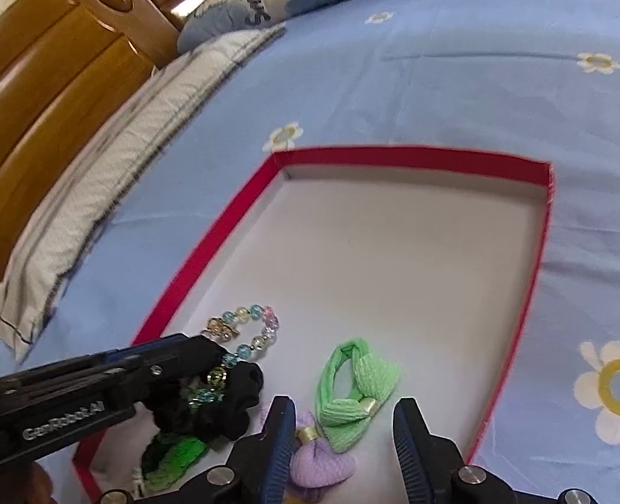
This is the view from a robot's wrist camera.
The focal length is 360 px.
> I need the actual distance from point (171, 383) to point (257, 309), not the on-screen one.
7.0 cm
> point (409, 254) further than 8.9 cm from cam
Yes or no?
Yes
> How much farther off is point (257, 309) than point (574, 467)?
12.7 cm
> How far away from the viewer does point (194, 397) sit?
17.3 cm
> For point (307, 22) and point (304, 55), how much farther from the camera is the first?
14.3 cm
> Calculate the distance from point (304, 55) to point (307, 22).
22.5 cm
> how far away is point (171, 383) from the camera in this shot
18.5 cm
